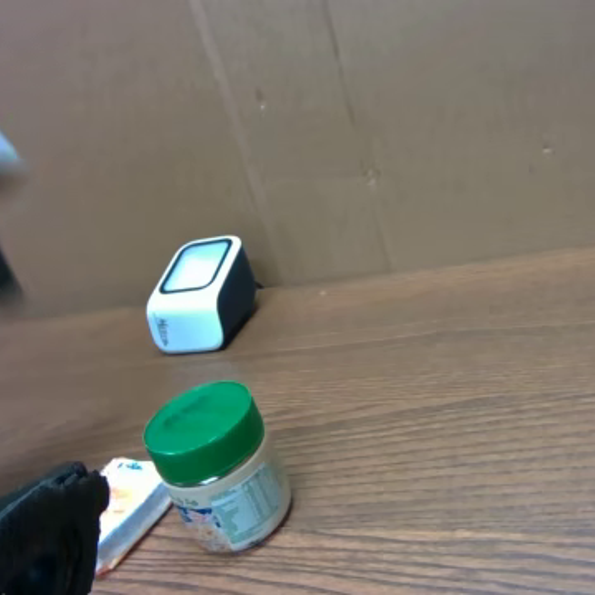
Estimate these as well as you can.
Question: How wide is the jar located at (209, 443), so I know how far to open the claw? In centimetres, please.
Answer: 6.2 centimetres.

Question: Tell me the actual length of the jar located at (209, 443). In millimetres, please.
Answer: 102 millimetres.

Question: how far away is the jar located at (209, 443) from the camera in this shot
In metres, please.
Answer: 0.291 metres.

